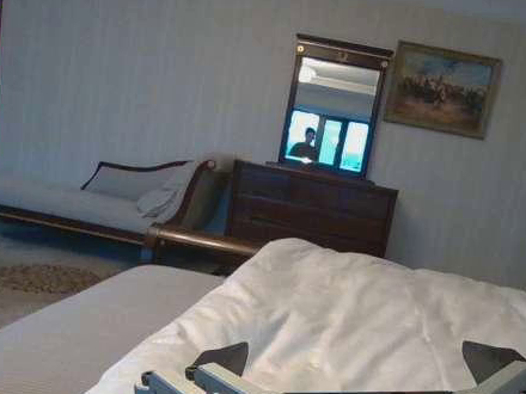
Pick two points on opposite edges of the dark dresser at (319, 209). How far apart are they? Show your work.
True span ≈ 113.7 cm
Edge pixels: (231, 199), (392, 218)
Span in pixels = √((392 − 231)² + (218 − 199)²) = 162 px
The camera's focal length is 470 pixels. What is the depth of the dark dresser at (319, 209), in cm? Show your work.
Depth = focal length × true span ÷ span in pixels = 470 × 113.7 ÷ 162 = 329.9 cm
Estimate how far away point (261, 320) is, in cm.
86.8
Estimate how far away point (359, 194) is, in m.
3.299
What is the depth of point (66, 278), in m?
2.764
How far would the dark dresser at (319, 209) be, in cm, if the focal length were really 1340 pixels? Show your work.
Depth = focal length × true span ÷ span in pixels = 1340 × 113.7 ÷ 162 = 940.5 cm
